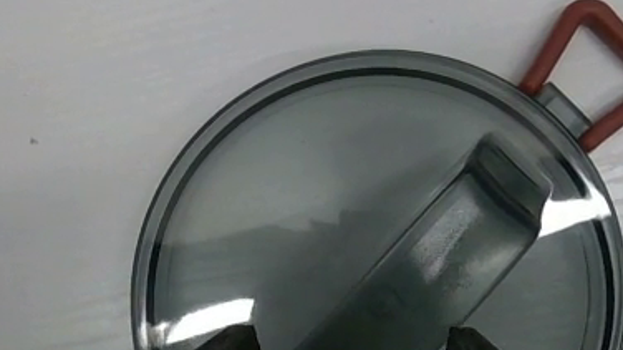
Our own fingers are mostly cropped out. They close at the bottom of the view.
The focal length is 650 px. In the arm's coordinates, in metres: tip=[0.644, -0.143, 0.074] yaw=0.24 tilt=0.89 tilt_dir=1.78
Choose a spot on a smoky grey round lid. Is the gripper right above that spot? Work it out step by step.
Smoky grey round lid: at (380, 296)
Going straight down, the gripper lands at: (350, 332)
Offset right in the picture ~ 0.007 m
Offset up in the picture ~ 0.009 m
Picture right, in the arm's axes = (cos(yaw), sin(yaw)) = (cos(0.24), sin(0.24)) = (0.971, 0.238)
Picture up, in the arm's axes = (-sin(yaw), cos(yaw)) = (-0.238, 0.971)
Move = offset right * picture right + offset up * picture up = 0.007 * (0.971, 0.238) + 0.009 * (-0.238, 0.971) = (0.005, 0.010) m
Target = tip + move = (0.644, -0.143) + (0.005, 0.010) = (0.649, -0.133) m
Length of the move = sqrt(0.005**2 + 0.010**2) = 0.011 m
Lined up (within 0.02 m)? 0.011 < 0.02, so yes
